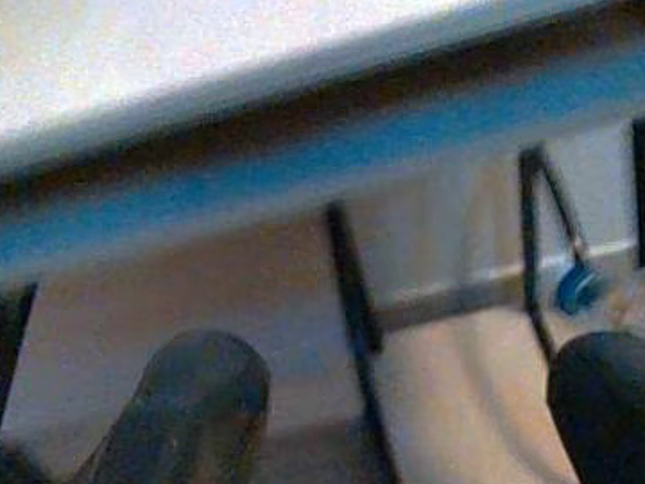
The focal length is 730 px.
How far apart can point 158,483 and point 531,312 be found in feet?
2.890

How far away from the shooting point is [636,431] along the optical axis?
77mm

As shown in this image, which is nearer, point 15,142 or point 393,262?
point 15,142

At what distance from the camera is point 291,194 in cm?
36.9

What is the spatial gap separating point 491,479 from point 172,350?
0.819 metres

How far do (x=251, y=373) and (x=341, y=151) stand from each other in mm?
286

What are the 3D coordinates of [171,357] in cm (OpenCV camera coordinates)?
(-1.9, 1.4, 9.1)

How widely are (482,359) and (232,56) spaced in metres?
0.704

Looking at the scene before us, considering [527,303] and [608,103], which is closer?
[608,103]

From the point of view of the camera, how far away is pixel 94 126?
0.341 metres

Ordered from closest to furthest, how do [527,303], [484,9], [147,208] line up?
[484,9] → [147,208] → [527,303]

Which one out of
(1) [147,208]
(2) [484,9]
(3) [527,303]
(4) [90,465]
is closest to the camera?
(4) [90,465]

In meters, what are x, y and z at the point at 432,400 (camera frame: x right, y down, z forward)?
(0.141, 0.204, 0.922)

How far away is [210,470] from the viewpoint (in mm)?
73

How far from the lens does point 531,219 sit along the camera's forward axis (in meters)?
0.826

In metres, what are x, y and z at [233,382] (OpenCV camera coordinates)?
(-0.011, 0.017, 0.088)

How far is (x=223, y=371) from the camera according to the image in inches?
3.46

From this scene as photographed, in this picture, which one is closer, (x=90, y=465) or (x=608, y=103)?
(x=90, y=465)

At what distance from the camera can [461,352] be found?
38.16 inches

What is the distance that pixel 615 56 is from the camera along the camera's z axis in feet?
1.162

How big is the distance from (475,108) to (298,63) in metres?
0.093

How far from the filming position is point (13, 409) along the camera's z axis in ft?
2.308

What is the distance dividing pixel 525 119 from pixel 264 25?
0.131 metres
